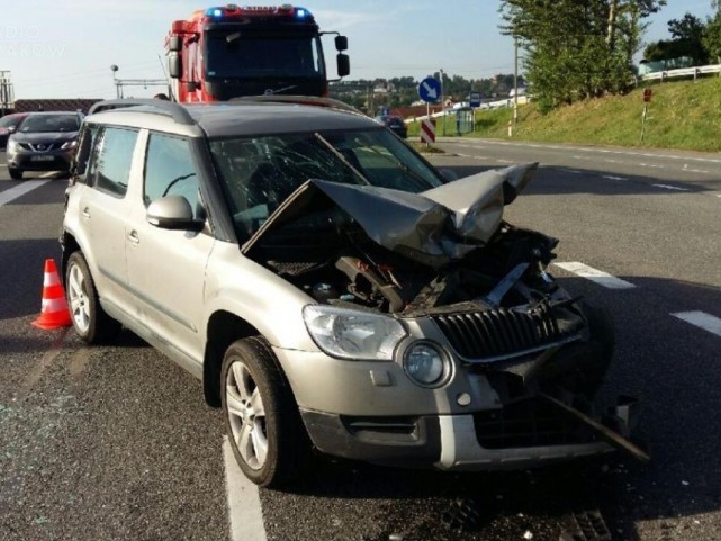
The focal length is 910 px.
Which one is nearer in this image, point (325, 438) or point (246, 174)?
point (325, 438)

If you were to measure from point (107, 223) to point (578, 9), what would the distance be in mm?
54363

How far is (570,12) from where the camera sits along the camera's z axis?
56.0m

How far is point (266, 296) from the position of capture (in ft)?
13.4

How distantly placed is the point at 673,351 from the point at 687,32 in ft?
185

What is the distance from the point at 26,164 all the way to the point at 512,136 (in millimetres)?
40467

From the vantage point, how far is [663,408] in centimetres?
501

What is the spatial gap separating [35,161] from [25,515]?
18242 millimetres

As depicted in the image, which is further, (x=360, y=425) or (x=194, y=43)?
(x=194, y=43)

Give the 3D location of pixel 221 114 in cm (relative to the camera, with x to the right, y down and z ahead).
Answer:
(-85, -96, 557)

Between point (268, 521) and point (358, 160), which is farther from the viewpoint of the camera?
point (358, 160)

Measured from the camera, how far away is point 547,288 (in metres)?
4.40

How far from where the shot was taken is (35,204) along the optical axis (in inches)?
634

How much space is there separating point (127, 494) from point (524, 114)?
2473 inches

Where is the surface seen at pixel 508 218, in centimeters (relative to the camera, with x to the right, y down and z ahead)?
(213, -74, 1304)

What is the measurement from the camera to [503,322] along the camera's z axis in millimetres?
3858

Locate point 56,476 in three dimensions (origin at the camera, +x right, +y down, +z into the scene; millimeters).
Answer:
(-1457, 988, 4370)

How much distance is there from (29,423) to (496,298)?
2779mm

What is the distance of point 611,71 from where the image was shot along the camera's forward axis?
5222 cm

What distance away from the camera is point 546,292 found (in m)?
4.32

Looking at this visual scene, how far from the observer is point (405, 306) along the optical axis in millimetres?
3916

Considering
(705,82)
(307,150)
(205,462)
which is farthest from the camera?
(705,82)

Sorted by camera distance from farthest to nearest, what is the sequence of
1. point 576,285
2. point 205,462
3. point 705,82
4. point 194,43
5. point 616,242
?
point 705,82
point 194,43
point 616,242
point 576,285
point 205,462
